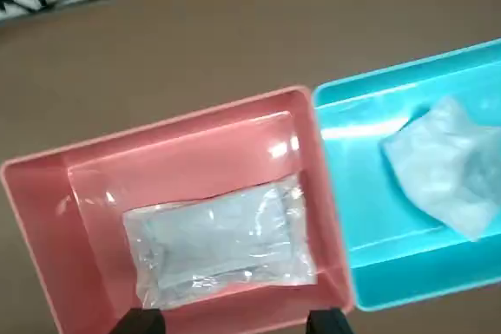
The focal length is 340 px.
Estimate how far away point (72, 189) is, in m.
0.439
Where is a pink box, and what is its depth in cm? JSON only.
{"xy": [186, 164], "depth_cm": 43.3}
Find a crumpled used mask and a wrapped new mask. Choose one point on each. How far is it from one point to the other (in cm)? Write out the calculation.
Crumpled used mask: at (451, 176), depth ~ 42.6 cm
Wrapped new mask: at (220, 245), depth ~ 42.1 cm
Offset across the image ~ 30.6 cm
Depth offset = 42.6 - 42.1 = 0.5 cm
Straight-line distance = sqrt(offset across the image**2 + depth offset**2) = sqrt(30.6**2 + 0.5**2) = 30.6 cm
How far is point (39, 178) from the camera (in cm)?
38.4
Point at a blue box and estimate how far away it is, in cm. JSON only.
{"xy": [367, 147], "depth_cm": 43.1}
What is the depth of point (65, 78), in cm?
41.6
